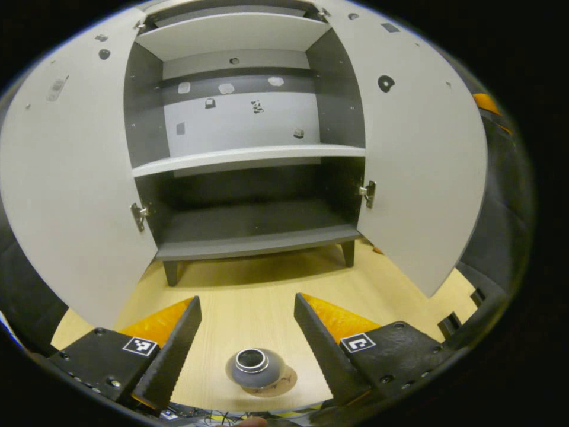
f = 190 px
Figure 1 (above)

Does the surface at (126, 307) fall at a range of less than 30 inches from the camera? yes
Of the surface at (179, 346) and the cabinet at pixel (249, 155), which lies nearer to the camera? the surface at (179, 346)
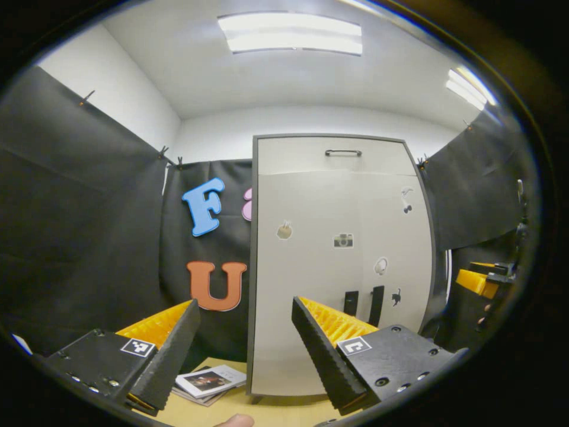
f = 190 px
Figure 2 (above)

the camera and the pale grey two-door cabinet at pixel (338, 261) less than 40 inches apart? yes
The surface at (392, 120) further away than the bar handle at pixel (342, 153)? yes
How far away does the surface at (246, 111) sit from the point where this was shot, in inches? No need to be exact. approx. 65 inches
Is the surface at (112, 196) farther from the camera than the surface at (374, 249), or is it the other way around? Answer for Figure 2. the surface at (112, 196)
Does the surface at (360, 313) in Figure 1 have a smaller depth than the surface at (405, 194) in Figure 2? yes
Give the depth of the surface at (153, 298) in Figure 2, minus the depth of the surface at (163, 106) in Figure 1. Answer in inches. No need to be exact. 12 inches
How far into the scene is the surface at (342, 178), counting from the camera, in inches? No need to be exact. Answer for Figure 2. approx. 19 inches
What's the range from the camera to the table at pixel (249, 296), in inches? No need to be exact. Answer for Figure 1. approx. 14 inches
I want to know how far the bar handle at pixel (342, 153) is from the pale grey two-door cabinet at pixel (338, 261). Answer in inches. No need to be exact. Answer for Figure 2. approx. 13 inches
